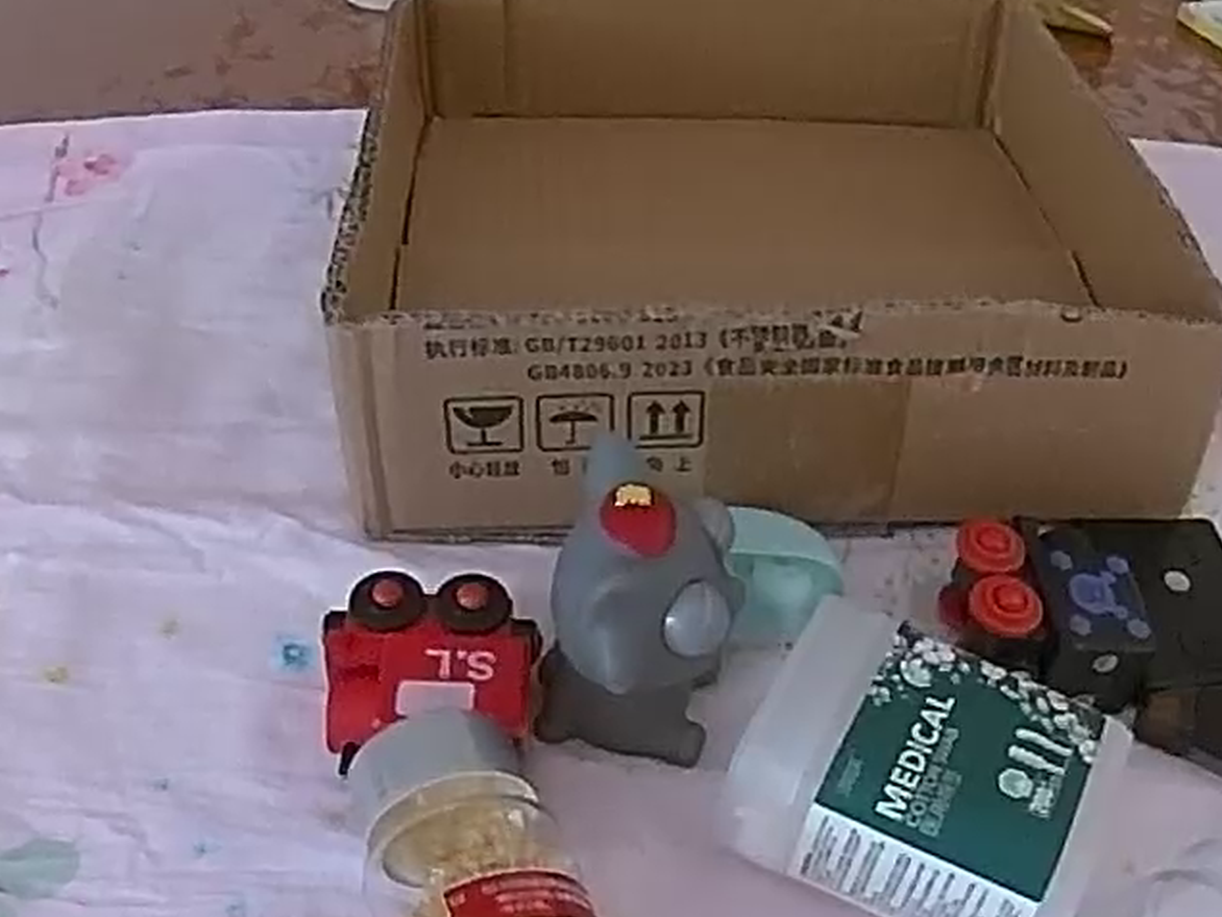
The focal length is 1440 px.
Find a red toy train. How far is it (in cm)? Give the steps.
Location: (435, 668)
Endpoints: (323, 669), (537, 669)
Size in the image = 537 - 323 = 214 px
Physical size: about 5.2 cm
Depth = focal length * physical size / size in the image = 1440 * 5.2 / 214 = 35.0 cm
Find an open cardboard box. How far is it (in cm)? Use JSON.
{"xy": [777, 418], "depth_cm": 37.3}
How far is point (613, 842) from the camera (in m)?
0.337
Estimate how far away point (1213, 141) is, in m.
0.582
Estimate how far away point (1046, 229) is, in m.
0.489
